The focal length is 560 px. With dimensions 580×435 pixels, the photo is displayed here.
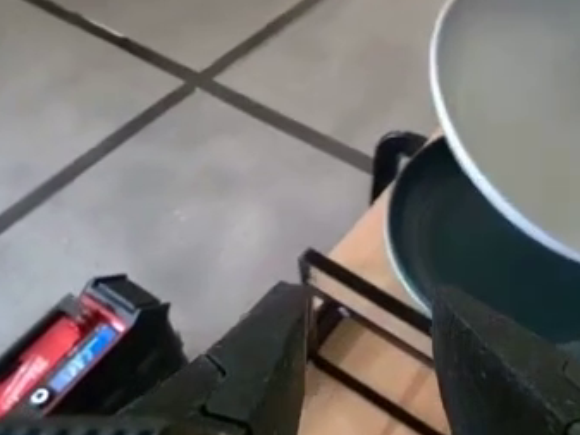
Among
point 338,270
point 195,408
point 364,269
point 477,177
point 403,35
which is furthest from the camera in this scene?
point 403,35

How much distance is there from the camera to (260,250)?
5.625 ft

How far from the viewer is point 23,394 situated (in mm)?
1009

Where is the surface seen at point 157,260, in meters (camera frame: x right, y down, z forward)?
(-0.397, 0.130, 1.713)

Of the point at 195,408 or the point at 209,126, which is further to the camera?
the point at 209,126

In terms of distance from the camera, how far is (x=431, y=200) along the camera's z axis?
15.56 inches

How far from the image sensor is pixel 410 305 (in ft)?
1.21

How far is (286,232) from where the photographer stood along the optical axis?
5.735ft

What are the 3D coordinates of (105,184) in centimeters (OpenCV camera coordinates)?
(-62.4, -11.2, 193.9)

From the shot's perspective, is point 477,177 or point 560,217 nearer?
point 477,177

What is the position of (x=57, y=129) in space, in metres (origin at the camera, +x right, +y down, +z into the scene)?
(-0.871, -0.331, 2.149)

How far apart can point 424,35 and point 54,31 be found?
66.11 inches

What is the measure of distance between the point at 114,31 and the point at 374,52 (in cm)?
118.3

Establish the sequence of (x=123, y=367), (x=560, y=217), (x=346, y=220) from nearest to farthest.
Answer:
(x=560, y=217)
(x=123, y=367)
(x=346, y=220)

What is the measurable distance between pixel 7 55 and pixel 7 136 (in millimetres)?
560

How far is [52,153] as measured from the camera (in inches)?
81.23

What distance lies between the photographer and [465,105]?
0.29 m

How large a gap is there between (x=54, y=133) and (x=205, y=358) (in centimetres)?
226.2

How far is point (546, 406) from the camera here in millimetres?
61

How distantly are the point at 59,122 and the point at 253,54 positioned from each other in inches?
32.78

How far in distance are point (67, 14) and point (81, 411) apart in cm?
220.5

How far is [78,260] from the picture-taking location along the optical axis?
1735mm

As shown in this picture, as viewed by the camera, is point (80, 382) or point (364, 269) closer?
point (364, 269)
